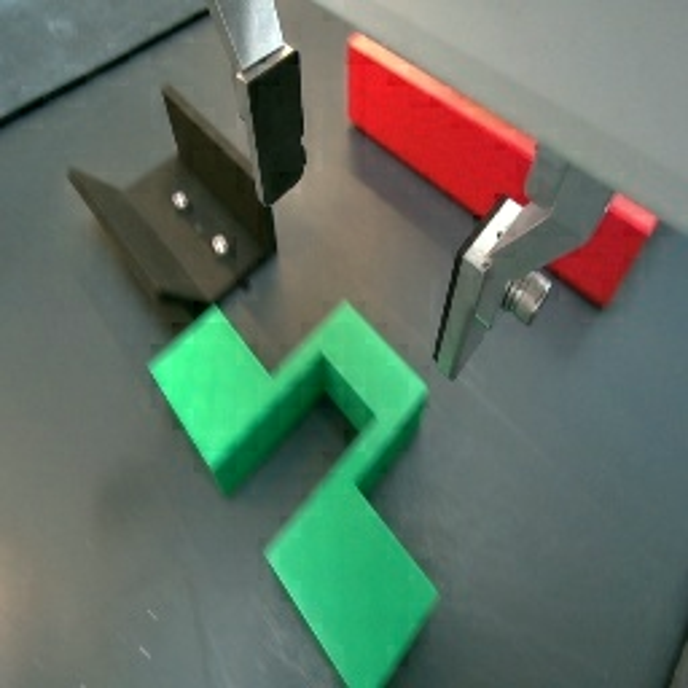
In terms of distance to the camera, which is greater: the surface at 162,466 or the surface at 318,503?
surface at 162,466
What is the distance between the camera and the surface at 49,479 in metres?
0.228
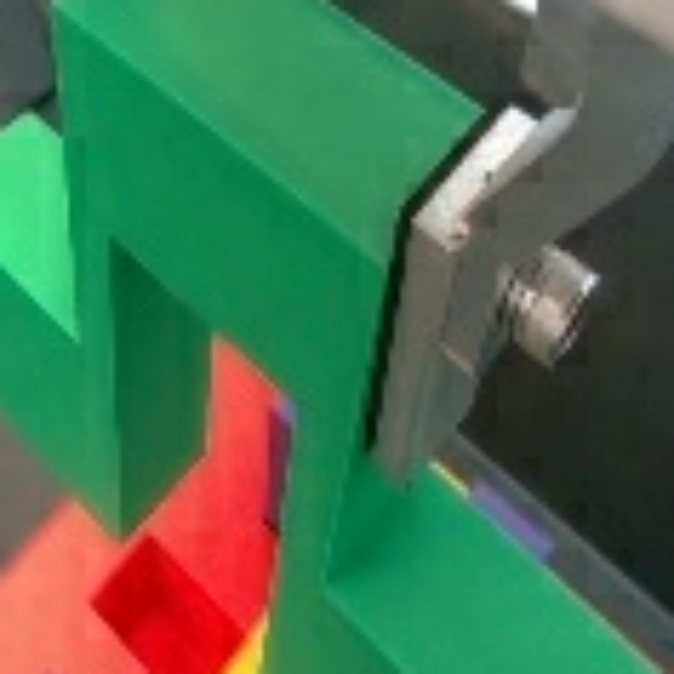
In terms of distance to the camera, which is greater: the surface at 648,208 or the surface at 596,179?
surface at 648,208
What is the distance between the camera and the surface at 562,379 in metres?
0.415
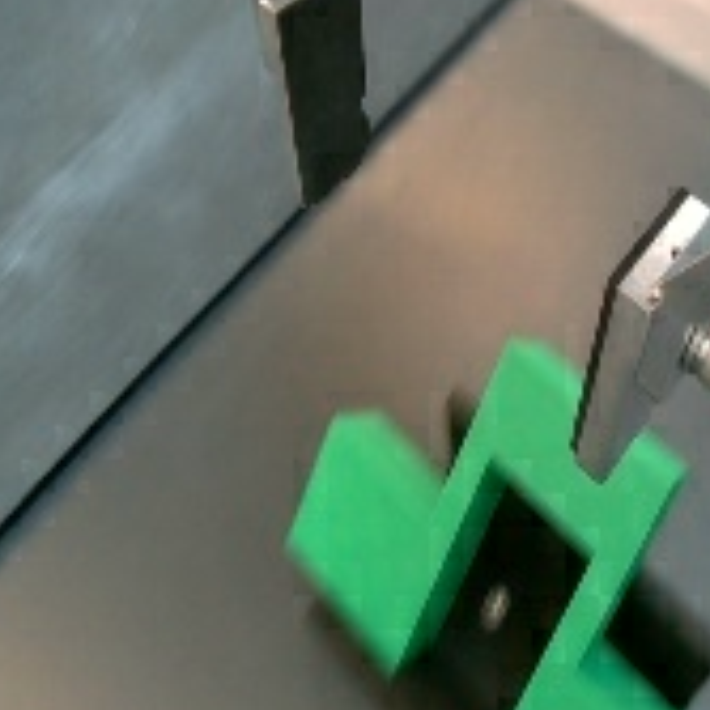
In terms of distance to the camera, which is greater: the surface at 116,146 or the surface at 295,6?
surface at 116,146
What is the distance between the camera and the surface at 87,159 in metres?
0.342
